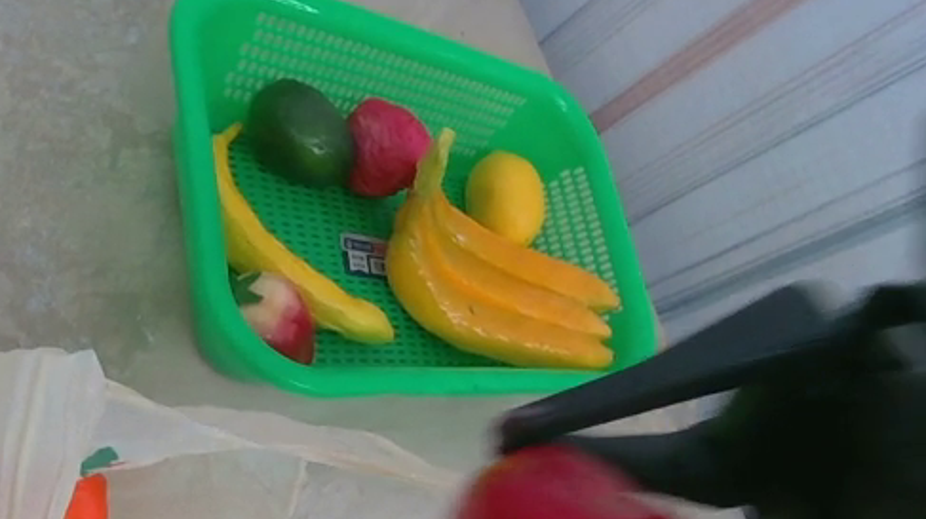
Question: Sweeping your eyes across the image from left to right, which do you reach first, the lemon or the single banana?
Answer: The single banana

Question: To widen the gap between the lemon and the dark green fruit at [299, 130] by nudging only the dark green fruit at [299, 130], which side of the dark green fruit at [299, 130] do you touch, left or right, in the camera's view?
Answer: Right

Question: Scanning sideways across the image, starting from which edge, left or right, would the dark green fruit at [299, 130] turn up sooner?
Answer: Left

